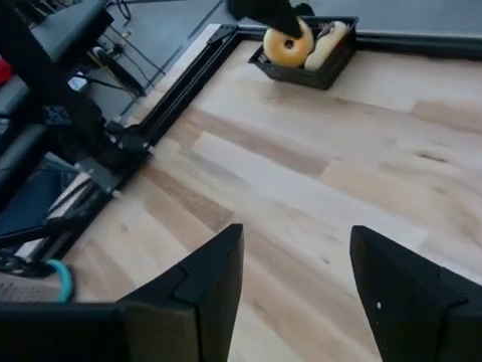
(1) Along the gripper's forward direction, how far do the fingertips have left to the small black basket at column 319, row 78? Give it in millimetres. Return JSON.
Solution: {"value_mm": 417}
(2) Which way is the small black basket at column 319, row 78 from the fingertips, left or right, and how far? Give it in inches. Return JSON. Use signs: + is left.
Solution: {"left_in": -2.6}
